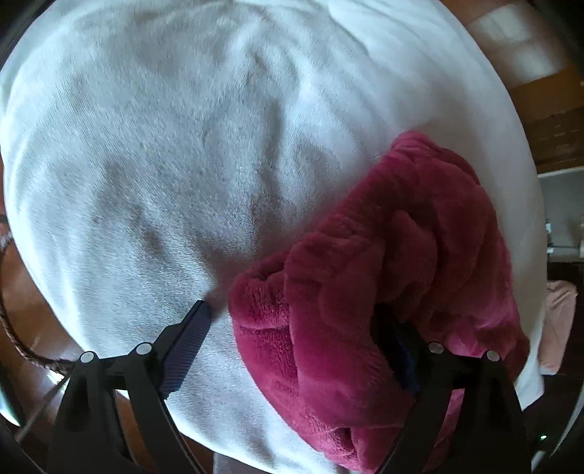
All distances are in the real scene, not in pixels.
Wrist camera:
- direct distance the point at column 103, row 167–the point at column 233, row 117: 10 centimeters
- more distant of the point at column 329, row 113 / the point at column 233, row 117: the point at column 329, row 113
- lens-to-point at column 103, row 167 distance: 11 centimeters
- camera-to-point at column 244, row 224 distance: 14 centimeters
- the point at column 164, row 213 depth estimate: 12 centimeters
